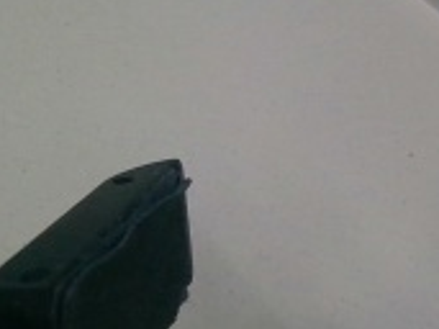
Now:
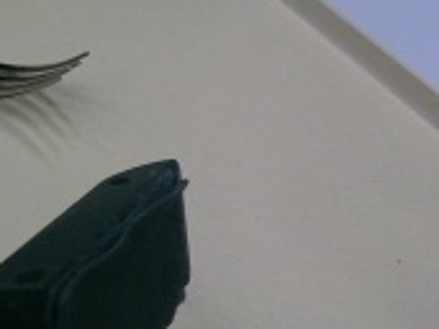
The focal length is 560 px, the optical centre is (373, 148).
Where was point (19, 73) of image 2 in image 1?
moved
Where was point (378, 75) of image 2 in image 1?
out of view
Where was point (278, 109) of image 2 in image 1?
out of view
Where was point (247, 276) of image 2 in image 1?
[245, 166]
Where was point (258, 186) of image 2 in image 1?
[253, 73]
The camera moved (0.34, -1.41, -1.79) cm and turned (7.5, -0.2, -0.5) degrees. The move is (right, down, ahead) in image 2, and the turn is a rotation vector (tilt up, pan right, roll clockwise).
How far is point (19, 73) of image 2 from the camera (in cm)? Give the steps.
In image 1: it moved, so can't triangulate
Estimated depth ≈ 19.3 cm
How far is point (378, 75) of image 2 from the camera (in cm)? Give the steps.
In image 1: out of view, so can't triangulate
Estimated depth ≈ 26.5 cm
